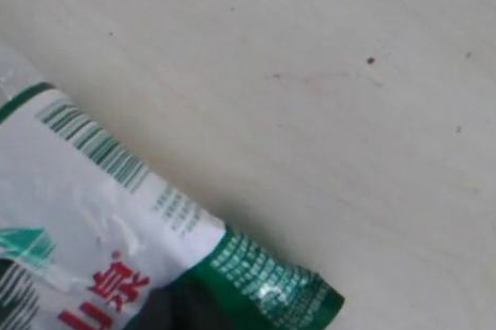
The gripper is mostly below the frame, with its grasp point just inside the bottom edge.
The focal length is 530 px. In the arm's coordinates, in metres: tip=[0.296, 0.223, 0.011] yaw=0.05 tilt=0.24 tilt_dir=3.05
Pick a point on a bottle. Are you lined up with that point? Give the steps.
Bottle: pixel (18, 266)
Where the gripper would land: (192, 299)
Error right in the picture ≈ -0.030 m
Error up in the picture ≈ 0.019 m
Picture right, in the arm's axes = (cos(yaw), sin(yaw)) = (cos(0.05), sin(0.05)) = (0.999, 0.050)
Picture up, in the arm's axes = (-sin(yaw), cos(yaw)) = (-0.050, 0.999)
Move = error right × picture right + error up × picture up = -0.030 × (0.999, 0.050) + 0.019 × (-0.050, 0.999) = (-0.031, 0.017) m
Goal = tip + move = (0.296, 0.223) + (-0.031, 0.017) = (0.265, 0.240) m
Distance to move = √((-0.031)² + 0.017²) = 0.035 m
Lined up (within 0.02 m)? 0.035 ≥ 0.02, so no
